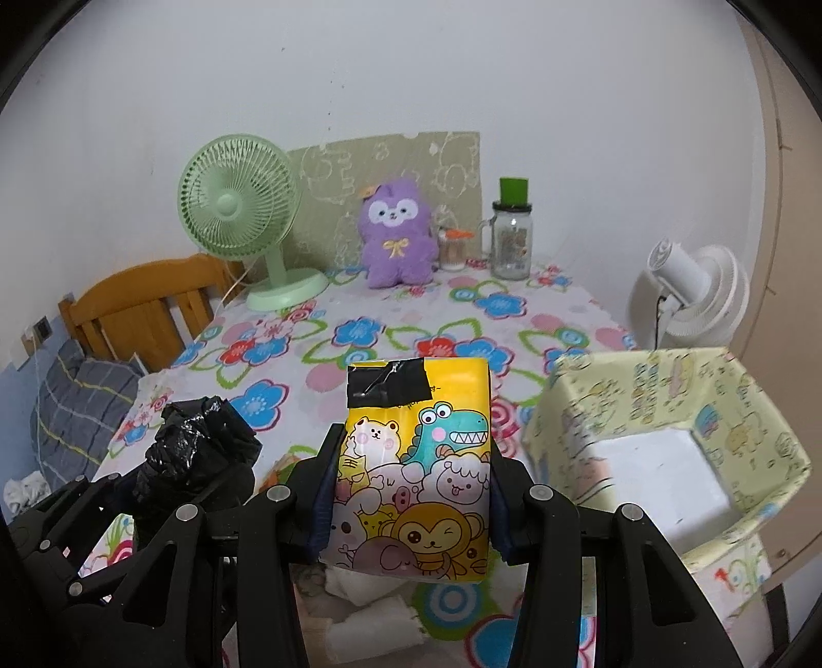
Which would hide a larger part of the camera image when carried close to the lens, the purple plush or the yellow cartoon tissue pack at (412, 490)?
=> The purple plush.
Sweeping a ruler's edge bottom-to-top across the picture, which object does it meet first, the yellow cartoon tissue pack or the purple plush?
=> The yellow cartoon tissue pack.
Rotate this image 180 degrees: would the yellow cartoon tissue pack then appear lower than the purple plush?
=> No.
In the sentence 'the yellow cartoon tissue pack is ___ than the purple plush', which word makes the sentence false, bigger or smaller?
=> Bigger.
